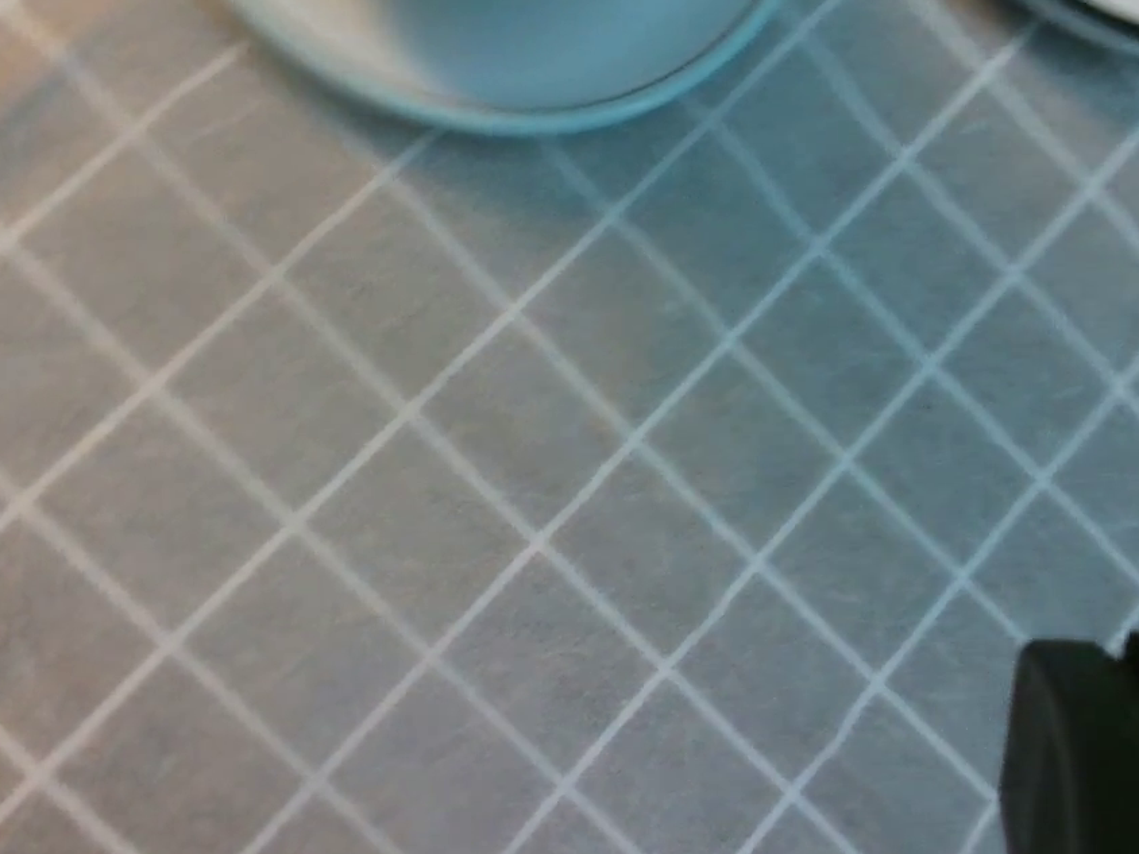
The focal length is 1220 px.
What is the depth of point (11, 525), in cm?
29.2
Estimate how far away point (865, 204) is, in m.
0.359
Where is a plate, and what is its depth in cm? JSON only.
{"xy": [497, 58], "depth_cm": 32.2}
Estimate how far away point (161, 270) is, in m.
0.307
